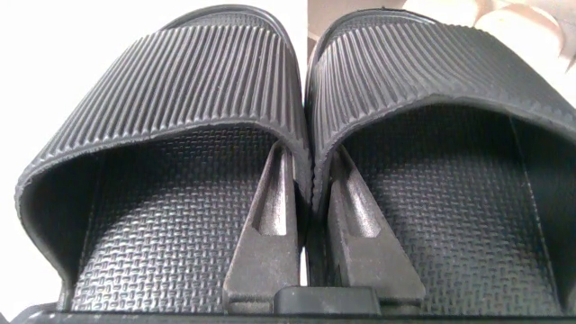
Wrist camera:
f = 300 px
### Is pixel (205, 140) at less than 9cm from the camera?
No

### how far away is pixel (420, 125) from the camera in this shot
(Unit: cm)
12.6cm

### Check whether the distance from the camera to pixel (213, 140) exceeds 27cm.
No

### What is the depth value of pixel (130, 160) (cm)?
11.0cm

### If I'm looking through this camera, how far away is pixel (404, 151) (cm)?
11.9cm

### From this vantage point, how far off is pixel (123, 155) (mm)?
110mm

